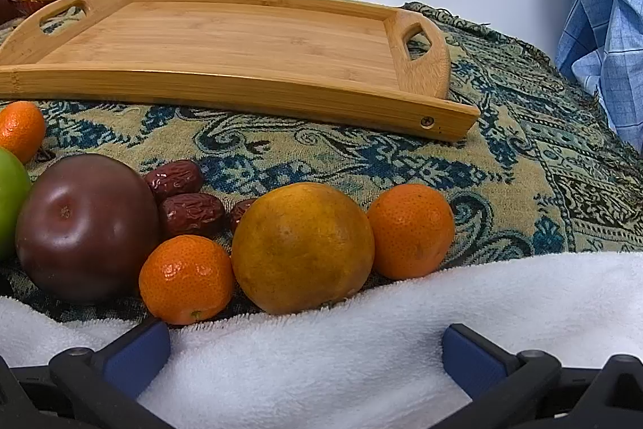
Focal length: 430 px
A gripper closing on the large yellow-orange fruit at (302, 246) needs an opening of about 0.051 m.
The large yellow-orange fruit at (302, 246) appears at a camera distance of 0.139 m.
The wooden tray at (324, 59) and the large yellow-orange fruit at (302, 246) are 0.225 m apart.
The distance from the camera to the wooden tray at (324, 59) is 0.316 m.
